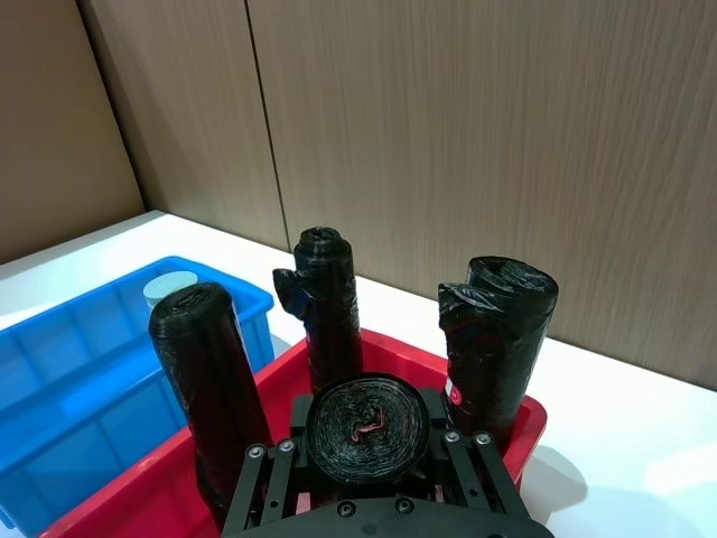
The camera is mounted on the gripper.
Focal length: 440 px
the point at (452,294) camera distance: 0.225 m
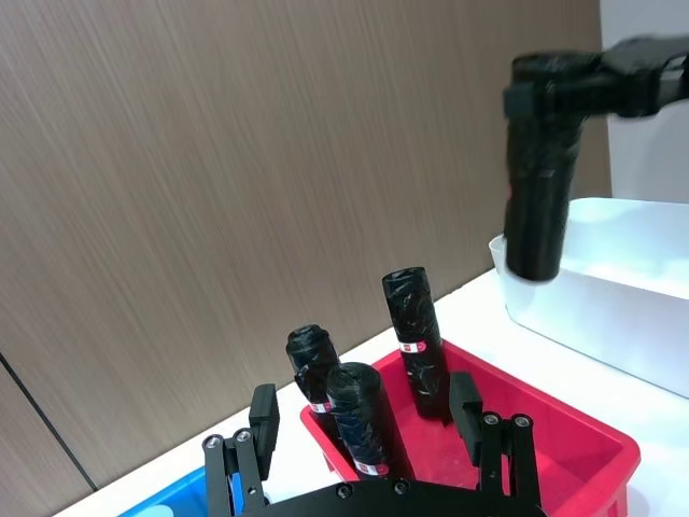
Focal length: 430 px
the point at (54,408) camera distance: 0.468 m
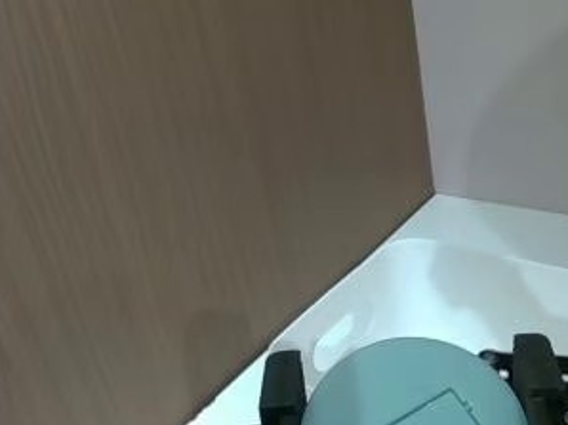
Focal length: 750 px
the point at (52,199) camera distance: 0.546 m
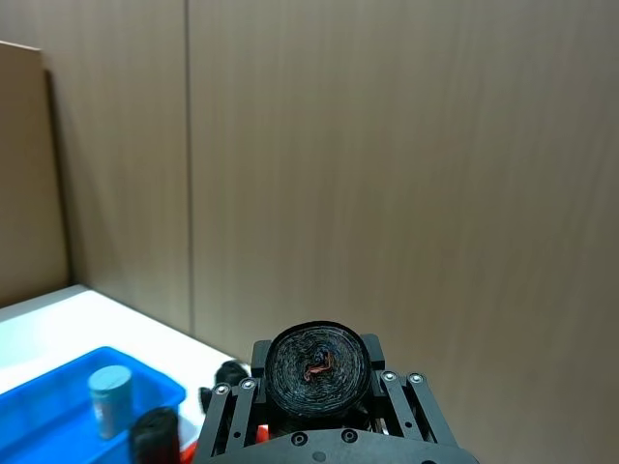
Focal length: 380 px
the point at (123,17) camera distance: 0.630 m
